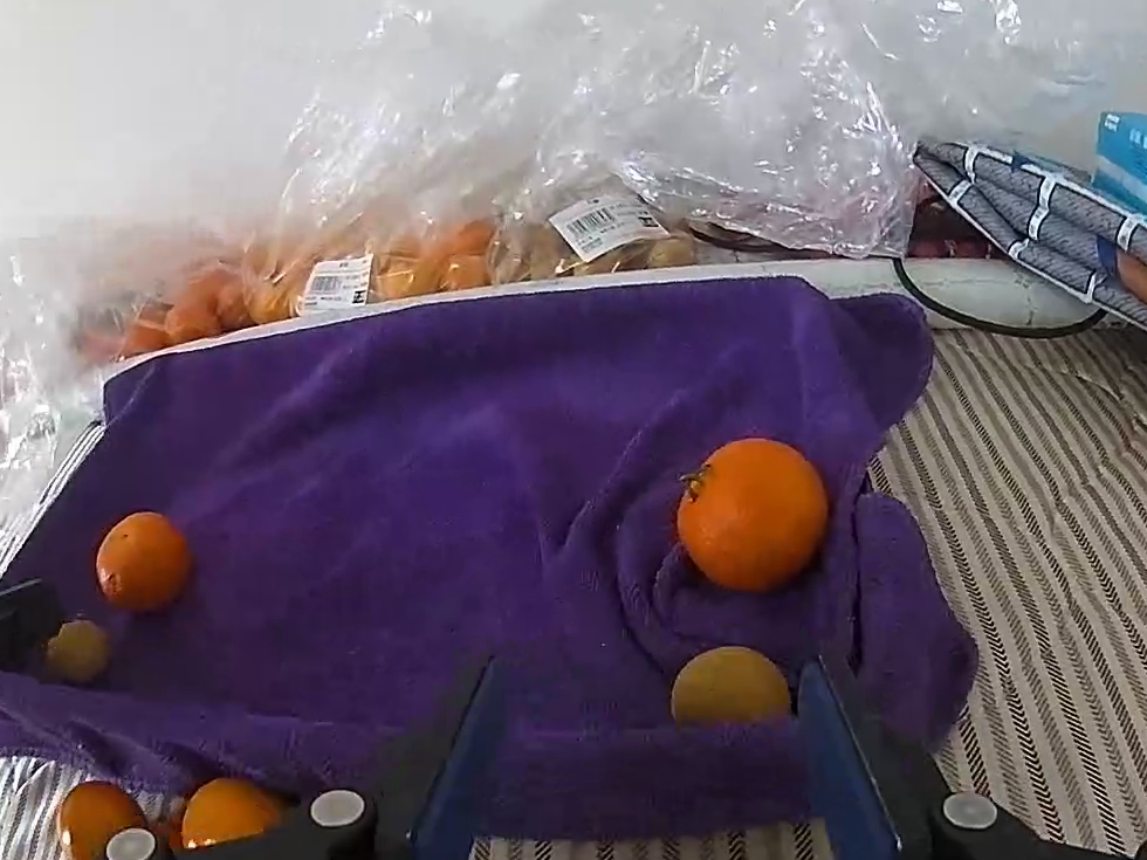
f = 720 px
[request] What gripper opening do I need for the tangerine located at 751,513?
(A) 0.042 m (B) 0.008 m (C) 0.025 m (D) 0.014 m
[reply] (A)
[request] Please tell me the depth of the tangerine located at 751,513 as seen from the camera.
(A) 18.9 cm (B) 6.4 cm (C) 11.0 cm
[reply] (A)
